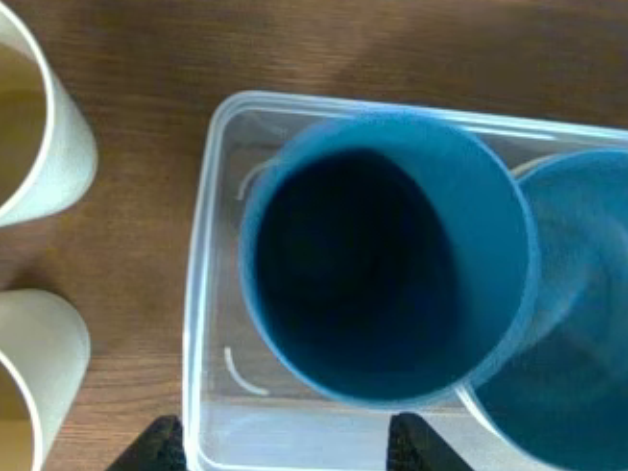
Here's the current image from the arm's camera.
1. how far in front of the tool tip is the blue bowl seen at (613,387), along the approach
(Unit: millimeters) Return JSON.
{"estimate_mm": 218}
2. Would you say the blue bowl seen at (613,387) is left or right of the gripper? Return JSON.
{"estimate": "right"}
